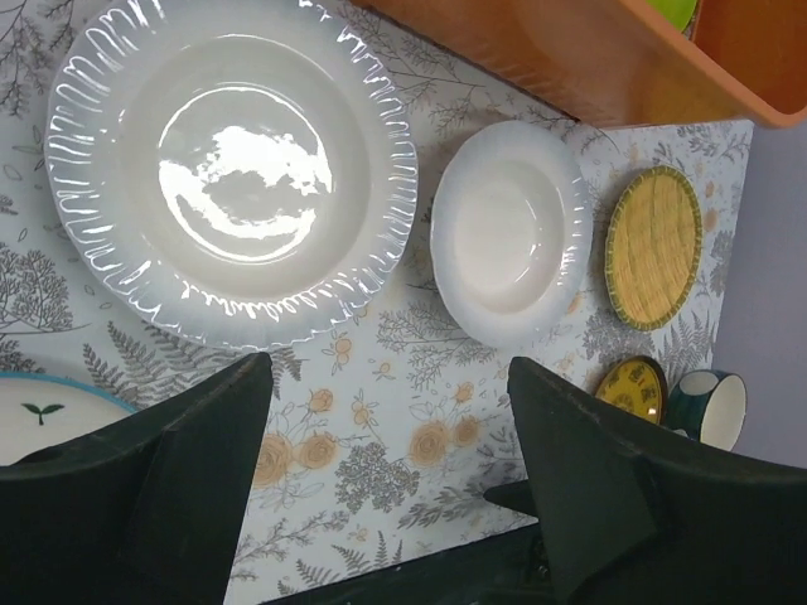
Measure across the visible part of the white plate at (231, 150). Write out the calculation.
True size ≈ 20.6 cm
Edges: (49, 174), (416, 174)
Size in pixels = 416 - 49 = 367 px
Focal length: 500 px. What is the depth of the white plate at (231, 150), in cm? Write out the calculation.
Distance from the camera = focal length · true size / size in pixels = 500 · 20.6 / 367 = 28.1 cm
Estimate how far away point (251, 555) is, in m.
0.356
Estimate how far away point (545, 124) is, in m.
0.450
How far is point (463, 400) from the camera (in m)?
0.444
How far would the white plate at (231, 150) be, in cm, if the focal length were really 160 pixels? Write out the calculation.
Distance from the camera = focal length · true size / size in pixels = 160 · 20.6 / 367 = 9.0 cm
